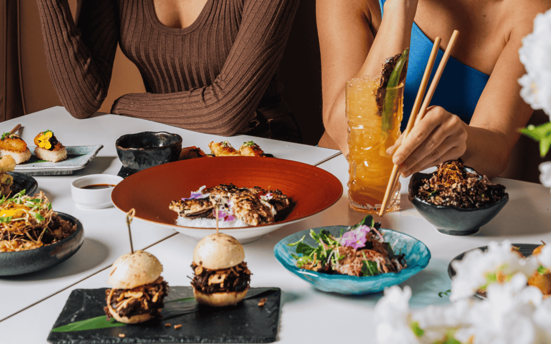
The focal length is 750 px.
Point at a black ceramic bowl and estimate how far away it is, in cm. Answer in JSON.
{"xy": [450, 212], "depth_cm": 82.0}
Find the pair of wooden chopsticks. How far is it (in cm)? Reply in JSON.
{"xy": [425, 105], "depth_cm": 82.6}
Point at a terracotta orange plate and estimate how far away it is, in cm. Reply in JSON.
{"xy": [225, 171], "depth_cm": 100.2}
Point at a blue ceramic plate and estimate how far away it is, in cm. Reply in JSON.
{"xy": [353, 282], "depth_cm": 70.2}
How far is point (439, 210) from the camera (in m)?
0.82
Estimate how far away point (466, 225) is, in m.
0.83
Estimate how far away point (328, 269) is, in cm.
73.0
